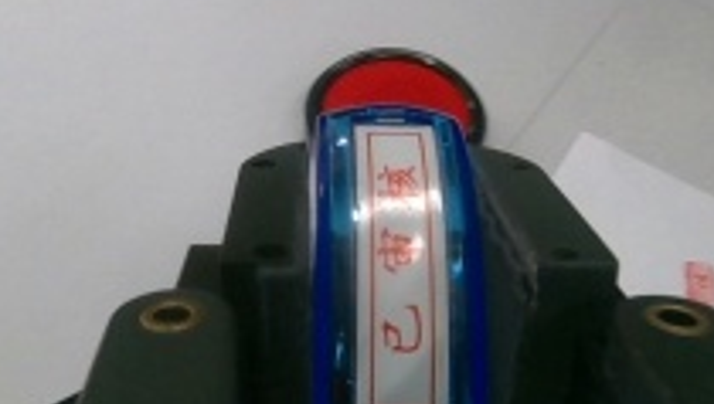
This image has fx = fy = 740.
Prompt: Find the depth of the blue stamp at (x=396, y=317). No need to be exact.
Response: About 9 cm

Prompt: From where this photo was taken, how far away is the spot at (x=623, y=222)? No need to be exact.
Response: About 28 cm

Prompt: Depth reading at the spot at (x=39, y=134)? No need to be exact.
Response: About 28 cm

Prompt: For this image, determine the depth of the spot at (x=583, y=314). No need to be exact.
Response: About 8 cm

